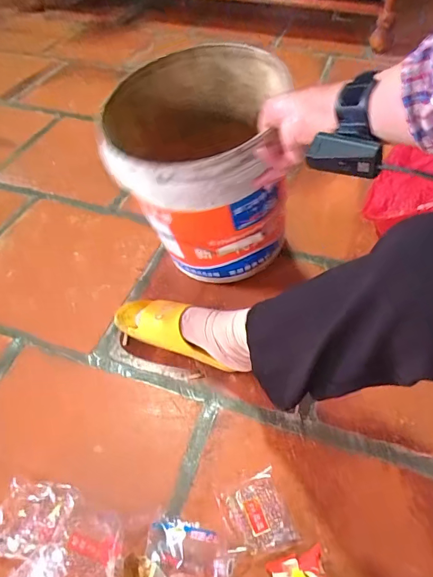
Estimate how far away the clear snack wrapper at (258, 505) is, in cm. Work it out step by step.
Opposite edges: (248, 478), (277, 551)
Actual span ≈ 10.2 cm
Span in pixels = √((277 − 248)² + (551 − 478)²) = 79 px
Focal length ≈ 400 px
Depth = focal length × actual span / span in pixels = 400 × 10.2 / 79 = 51.6 cm
